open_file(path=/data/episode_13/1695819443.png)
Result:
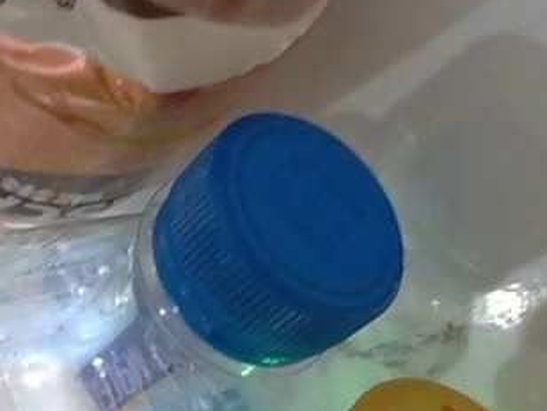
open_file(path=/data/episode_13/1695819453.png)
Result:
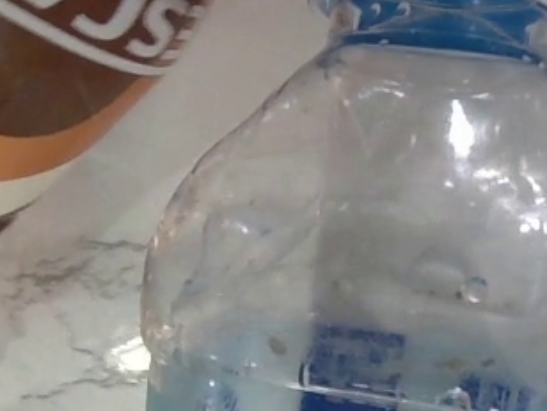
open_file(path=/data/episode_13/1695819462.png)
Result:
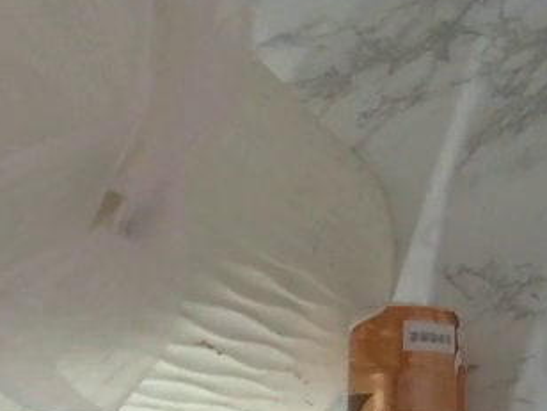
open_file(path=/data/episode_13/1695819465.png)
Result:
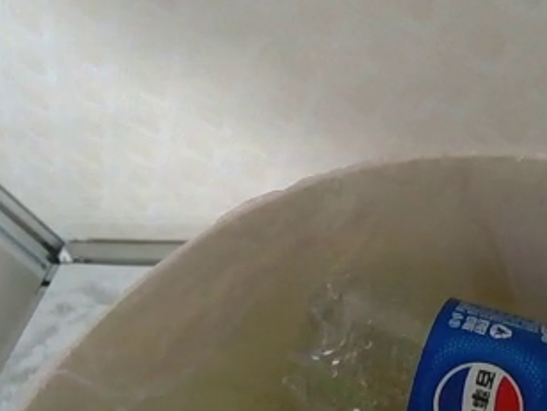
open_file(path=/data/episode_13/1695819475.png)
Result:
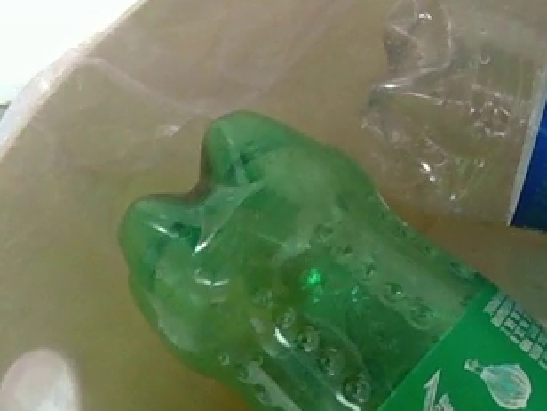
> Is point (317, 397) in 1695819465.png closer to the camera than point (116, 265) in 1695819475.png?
no
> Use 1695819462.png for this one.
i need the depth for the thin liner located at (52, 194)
198 mm
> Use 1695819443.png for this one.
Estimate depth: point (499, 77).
101 mm
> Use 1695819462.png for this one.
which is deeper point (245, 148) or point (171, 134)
point (245, 148)
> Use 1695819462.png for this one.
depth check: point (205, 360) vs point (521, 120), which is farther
point (521, 120)
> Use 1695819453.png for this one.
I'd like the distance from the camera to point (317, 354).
65 mm
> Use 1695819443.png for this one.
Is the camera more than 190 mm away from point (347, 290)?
no
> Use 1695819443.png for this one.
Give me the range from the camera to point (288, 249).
87 mm
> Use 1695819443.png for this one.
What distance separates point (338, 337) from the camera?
90 mm
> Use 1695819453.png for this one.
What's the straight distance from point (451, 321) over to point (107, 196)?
87 mm
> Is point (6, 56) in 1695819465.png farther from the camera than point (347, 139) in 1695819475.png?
yes
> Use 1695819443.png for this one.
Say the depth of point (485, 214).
105 mm
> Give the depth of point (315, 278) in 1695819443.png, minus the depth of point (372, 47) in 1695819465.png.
-350 mm
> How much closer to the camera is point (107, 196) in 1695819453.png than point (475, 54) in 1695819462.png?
302 mm
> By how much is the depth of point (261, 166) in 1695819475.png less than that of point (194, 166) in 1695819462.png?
115 mm
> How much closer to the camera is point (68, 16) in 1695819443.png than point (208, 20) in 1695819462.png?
140 mm
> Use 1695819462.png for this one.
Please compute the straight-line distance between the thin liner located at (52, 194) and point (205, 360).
138 mm
